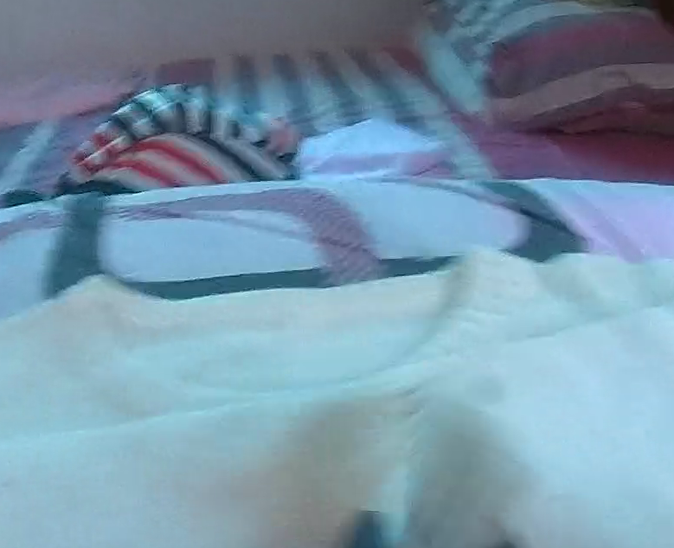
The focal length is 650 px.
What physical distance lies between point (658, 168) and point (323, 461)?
3.597ft

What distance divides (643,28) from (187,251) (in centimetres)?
119.6

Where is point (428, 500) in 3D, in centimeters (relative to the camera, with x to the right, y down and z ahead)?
(2.2, 5.7, 15.4)

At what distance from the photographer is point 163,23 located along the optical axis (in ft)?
5.303

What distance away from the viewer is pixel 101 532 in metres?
0.157

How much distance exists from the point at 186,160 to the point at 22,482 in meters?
0.588

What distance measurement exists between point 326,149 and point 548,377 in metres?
0.823

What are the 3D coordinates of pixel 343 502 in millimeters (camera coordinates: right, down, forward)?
(1, 57, 156)

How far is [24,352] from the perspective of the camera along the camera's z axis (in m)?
0.223

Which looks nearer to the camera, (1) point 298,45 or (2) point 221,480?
(2) point 221,480

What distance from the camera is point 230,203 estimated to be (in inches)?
12.75

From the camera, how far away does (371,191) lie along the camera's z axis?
33.5 cm

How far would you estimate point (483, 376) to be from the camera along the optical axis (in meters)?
0.205

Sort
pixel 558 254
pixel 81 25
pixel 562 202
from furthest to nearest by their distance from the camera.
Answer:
1. pixel 81 25
2. pixel 562 202
3. pixel 558 254

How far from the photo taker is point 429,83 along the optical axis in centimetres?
144.4

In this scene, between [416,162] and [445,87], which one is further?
[445,87]

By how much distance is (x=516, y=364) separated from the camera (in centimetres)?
21.2

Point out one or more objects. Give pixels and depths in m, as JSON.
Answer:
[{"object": "cream knitted sweater", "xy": [192, 416], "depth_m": 0.193}]
